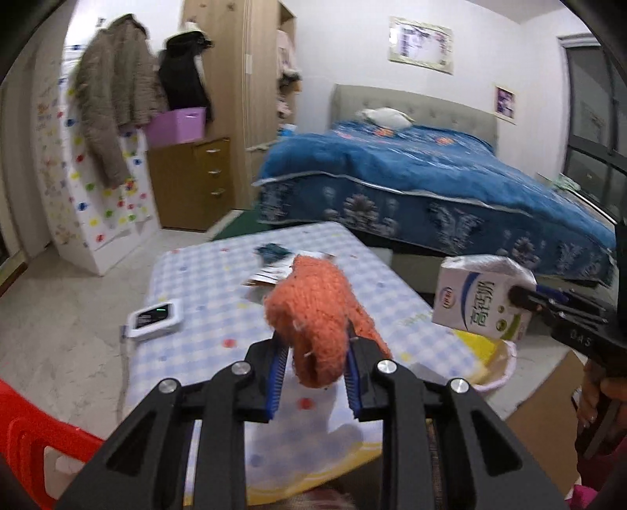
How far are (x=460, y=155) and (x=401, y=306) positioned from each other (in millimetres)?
1615

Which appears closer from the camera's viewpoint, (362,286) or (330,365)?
(330,365)

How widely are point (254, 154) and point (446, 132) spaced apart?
1.823 metres

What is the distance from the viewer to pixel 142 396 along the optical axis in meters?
0.209

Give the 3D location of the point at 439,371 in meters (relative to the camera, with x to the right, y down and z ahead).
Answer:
(0.161, 0.135, 0.256)

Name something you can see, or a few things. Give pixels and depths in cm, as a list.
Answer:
- checked table [204, 275]: 41.4 cm
- orange knit glove [318, 310]: 9.4 cm

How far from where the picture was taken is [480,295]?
0.187 metres

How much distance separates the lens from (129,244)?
4.059 feet

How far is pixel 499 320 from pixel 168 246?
1593 millimetres

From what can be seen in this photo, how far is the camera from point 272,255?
17.11 inches

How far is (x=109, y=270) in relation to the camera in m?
1.102

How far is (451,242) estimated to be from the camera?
0.658m

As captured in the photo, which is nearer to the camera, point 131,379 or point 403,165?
point 131,379

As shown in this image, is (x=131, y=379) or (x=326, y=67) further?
(x=326, y=67)

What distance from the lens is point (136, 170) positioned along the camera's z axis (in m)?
1.179

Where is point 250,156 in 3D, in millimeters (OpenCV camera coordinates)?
(-450, -791, 1590)

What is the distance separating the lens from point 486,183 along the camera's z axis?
56.0cm

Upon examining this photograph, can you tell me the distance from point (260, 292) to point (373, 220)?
0.440 meters
